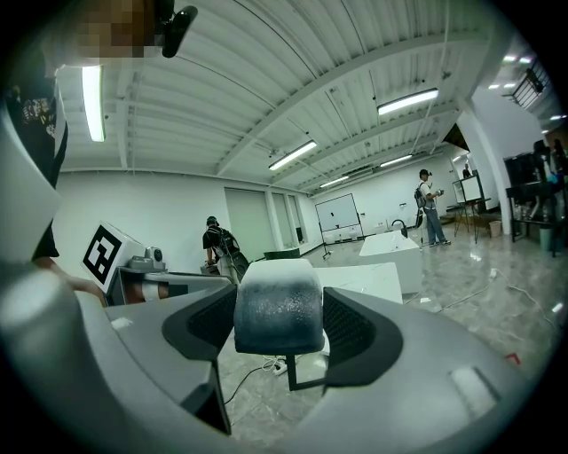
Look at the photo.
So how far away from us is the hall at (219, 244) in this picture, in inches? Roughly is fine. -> 83 in
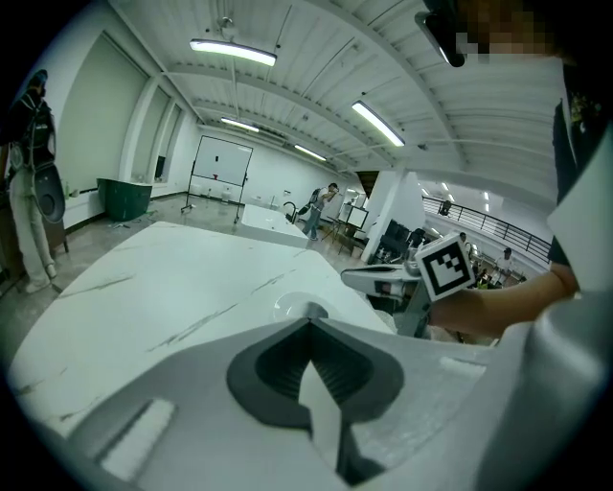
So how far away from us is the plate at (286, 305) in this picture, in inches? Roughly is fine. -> 12 in
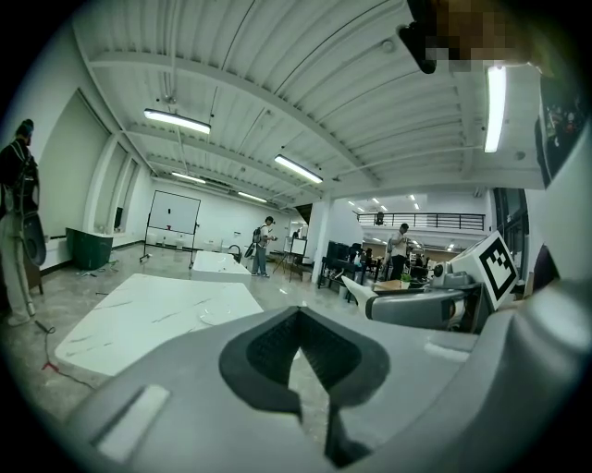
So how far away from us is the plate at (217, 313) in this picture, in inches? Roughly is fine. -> 20 in
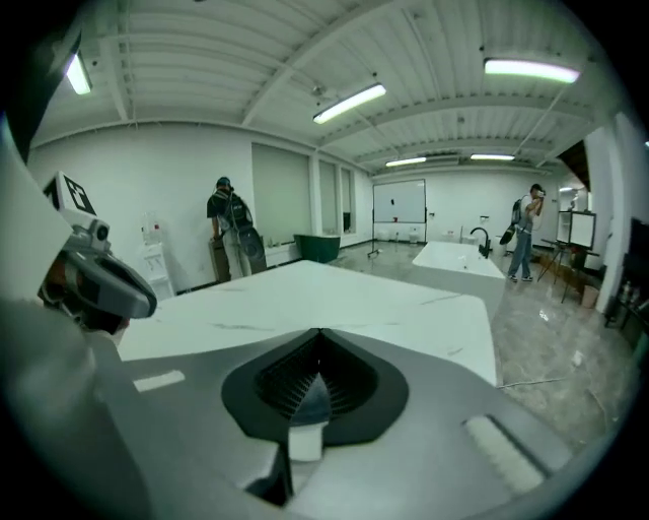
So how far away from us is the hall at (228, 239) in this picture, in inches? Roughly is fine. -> 71 in
